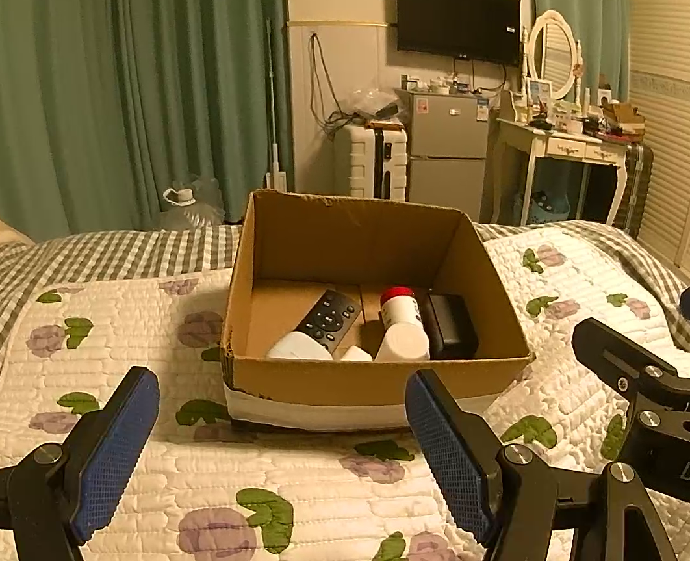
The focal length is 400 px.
Checking: how far is the quilted bed at (230,481) from my camera right now?
a. 2.2 cm
b. 22.2 cm
c. 4.7 cm
d. 10.3 cm

b

Checking: how far is the point at (226,272) from my camera right now?
a. 11.3 cm
b. 21.8 cm
c. 81.7 cm
d. 42.2 cm

d

Checking: how far is the point at (421,428) from my camera right now?
a. 10.4 cm
b. 19.6 cm

a

Checking: how far is the point at (91,32) from my camera right now?
a. 250.7 cm
b. 129.1 cm

b

